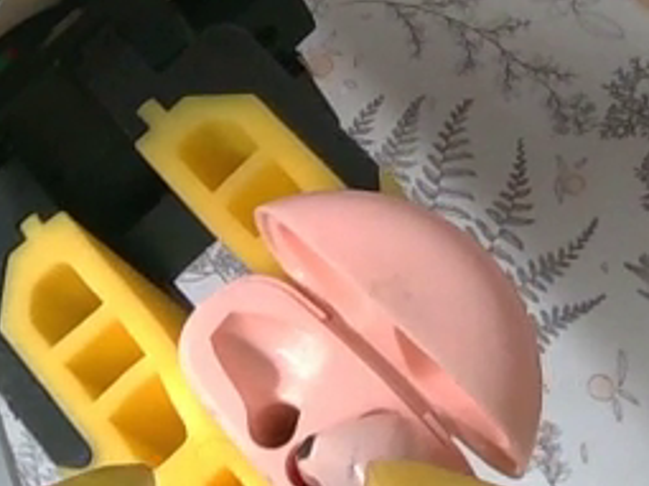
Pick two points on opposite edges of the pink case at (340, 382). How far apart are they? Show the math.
Real size ≈ 4.1 cm
Opposite edges: (252, 459), (488, 256)
Size in pixels = √((488 − 252)² + (459 − 256)²) = 311 px
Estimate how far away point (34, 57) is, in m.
0.174
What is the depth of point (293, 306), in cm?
13.8
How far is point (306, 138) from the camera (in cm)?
15.4
